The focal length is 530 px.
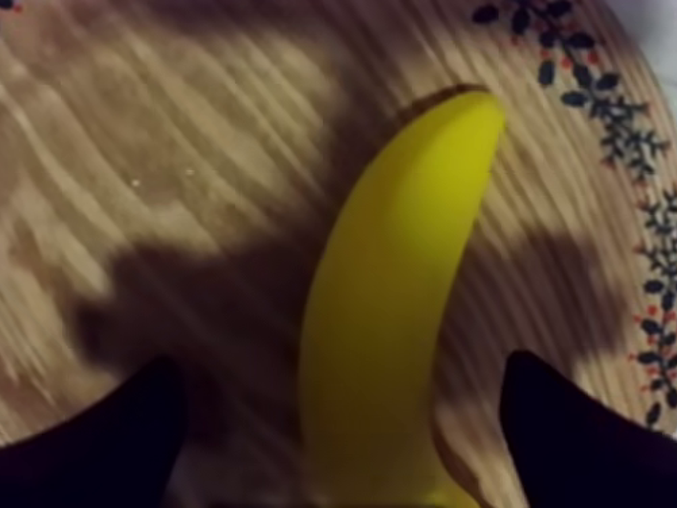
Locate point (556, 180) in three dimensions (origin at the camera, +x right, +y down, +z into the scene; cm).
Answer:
(5.8, -2.0, 13.0)

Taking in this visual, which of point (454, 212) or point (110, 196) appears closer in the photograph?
point (454, 212)

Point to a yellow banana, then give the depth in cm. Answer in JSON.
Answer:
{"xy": [395, 297], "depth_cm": 11.1}

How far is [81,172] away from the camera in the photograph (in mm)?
128

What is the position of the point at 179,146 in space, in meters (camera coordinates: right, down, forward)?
(-0.041, -0.027, 0.128)

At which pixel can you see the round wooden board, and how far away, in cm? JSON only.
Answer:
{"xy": [138, 176], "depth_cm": 12.9}

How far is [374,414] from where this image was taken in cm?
11.6

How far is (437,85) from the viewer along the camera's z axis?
0.125m

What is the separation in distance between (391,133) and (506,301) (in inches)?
2.20

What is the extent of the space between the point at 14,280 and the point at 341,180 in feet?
0.328

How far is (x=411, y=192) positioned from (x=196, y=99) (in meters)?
0.060

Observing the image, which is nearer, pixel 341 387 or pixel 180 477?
pixel 341 387

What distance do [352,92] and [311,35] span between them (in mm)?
18

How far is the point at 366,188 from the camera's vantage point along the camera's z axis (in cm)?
11.5

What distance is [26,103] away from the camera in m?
0.121

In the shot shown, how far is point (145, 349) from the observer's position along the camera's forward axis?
141 mm

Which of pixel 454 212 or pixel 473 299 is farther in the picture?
pixel 473 299

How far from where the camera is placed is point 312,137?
12.9 cm

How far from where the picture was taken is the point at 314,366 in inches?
4.71
